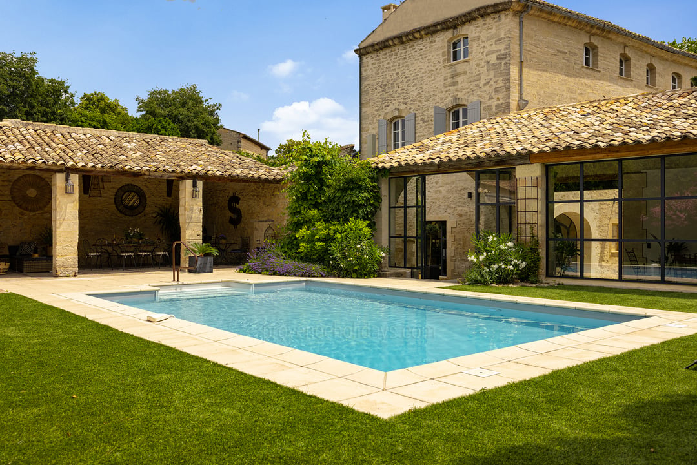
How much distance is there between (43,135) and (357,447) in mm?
15224

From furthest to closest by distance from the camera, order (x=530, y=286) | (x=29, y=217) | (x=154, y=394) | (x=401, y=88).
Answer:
(x=401, y=88) → (x=29, y=217) → (x=530, y=286) → (x=154, y=394)

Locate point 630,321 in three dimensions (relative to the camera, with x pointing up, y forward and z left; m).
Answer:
(-1.17, 7.11, -3.71)

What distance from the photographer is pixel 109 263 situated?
1736cm

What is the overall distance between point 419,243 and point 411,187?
152 centimetres

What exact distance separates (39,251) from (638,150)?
1576 centimetres

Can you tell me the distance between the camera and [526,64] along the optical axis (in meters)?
16.5

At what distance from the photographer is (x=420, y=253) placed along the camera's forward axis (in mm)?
14039

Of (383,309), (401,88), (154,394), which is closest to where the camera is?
(154,394)

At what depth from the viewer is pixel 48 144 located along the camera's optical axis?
46.3ft

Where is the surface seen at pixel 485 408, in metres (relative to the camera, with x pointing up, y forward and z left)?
(-1.14, 3.49, -0.89)

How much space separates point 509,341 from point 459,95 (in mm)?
12501

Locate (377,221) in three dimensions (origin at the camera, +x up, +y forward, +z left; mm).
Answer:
(300, 14320, -763)

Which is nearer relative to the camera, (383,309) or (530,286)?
(383,309)

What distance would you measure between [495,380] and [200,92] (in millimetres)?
42300

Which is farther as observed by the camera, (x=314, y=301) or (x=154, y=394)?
(x=314, y=301)

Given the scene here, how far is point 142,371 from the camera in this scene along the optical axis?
14.4ft

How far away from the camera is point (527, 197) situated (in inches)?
464

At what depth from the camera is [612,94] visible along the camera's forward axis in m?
19.0

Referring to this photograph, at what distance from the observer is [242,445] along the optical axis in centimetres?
292

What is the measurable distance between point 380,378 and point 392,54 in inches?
684

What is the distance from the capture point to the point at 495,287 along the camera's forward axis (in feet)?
35.2

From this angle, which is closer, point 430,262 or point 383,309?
point 383,309
